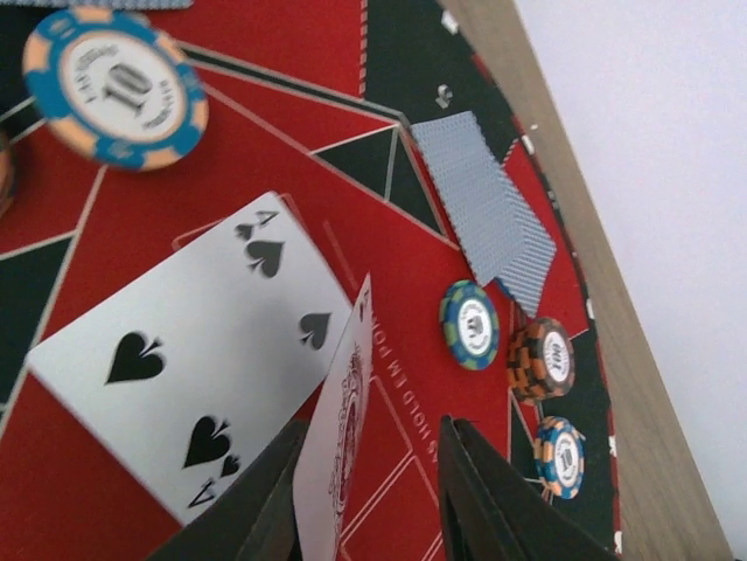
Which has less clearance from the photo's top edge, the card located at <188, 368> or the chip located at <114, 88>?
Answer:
the chip
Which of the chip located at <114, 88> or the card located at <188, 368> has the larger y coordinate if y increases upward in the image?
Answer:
the chip
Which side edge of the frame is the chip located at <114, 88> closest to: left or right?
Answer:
left
